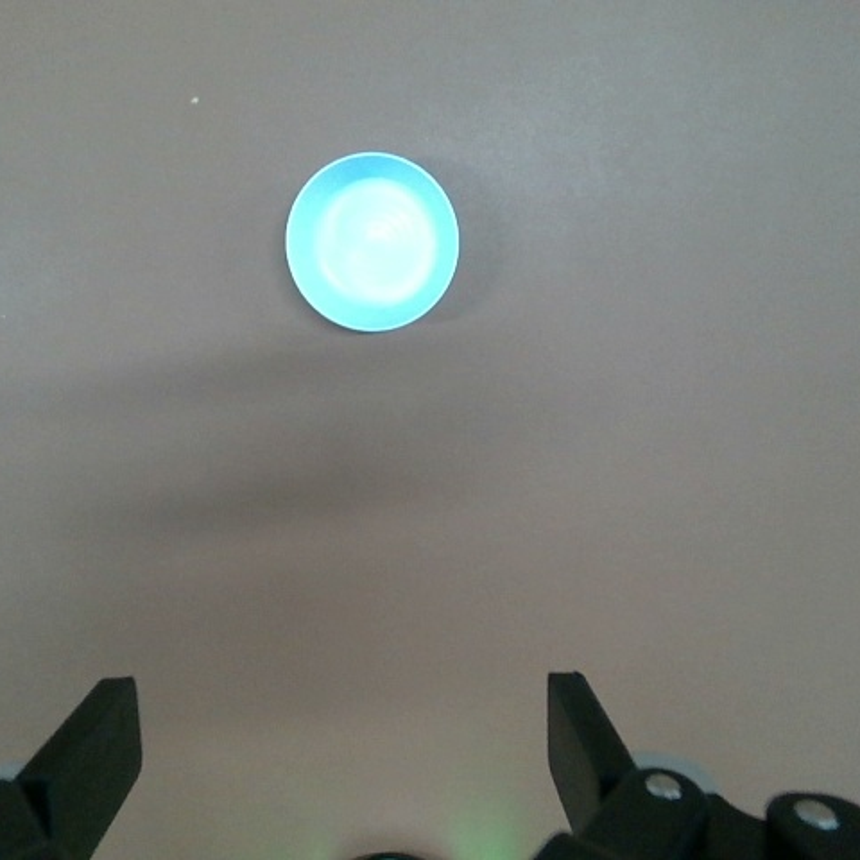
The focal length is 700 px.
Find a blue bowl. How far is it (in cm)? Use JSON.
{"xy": [371, 242], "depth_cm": 51.4}
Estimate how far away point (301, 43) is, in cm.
48.9
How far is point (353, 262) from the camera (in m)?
0.52
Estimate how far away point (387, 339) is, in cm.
53.9
